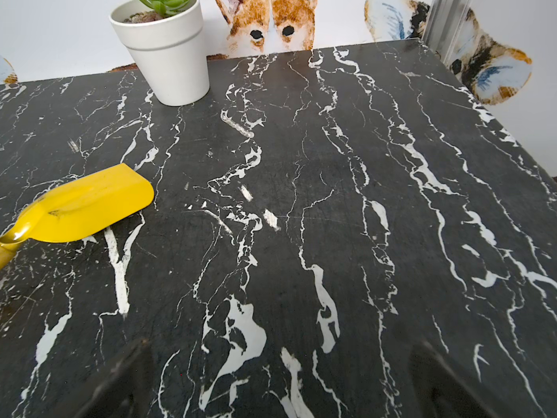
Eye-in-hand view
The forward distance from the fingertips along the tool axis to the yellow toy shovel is 113 mm.
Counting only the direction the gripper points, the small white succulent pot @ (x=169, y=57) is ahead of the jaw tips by 239 mm.
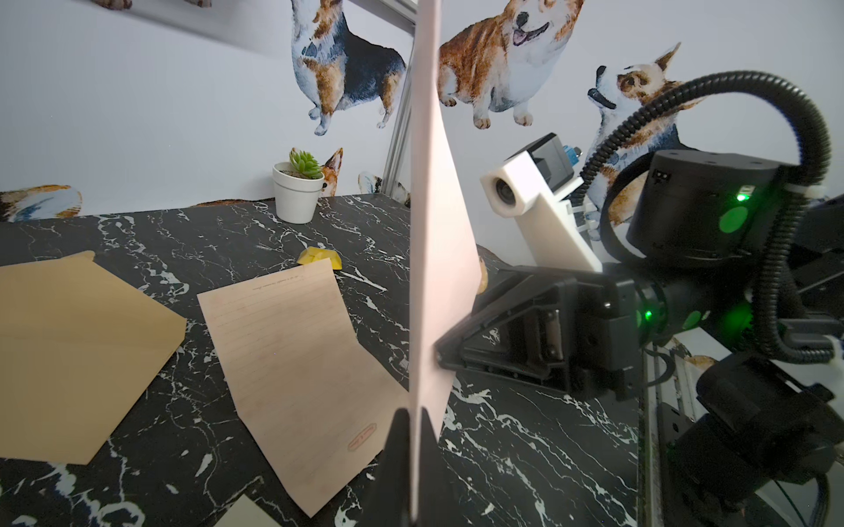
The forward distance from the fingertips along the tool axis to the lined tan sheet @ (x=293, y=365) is 154 mm.
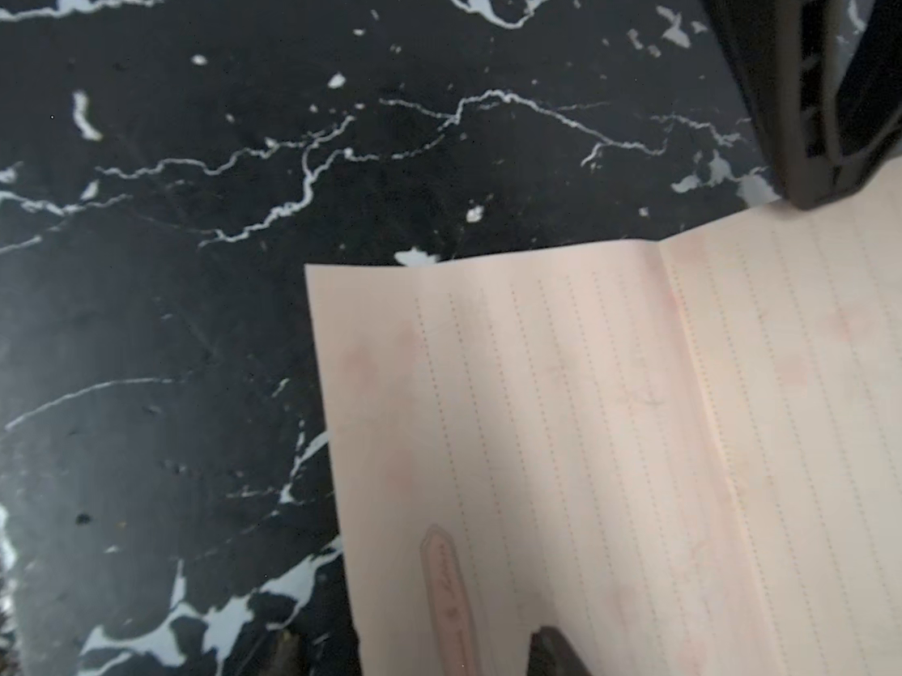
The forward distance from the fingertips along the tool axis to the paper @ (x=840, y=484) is 42 mm.
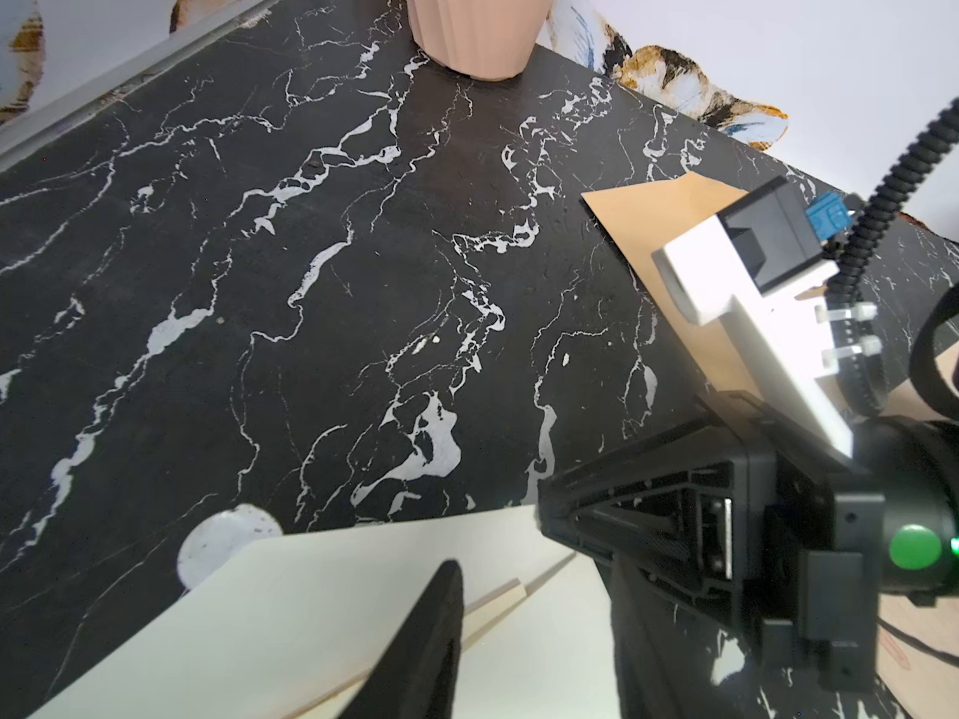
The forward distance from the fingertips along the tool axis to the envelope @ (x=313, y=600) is 30 mm.
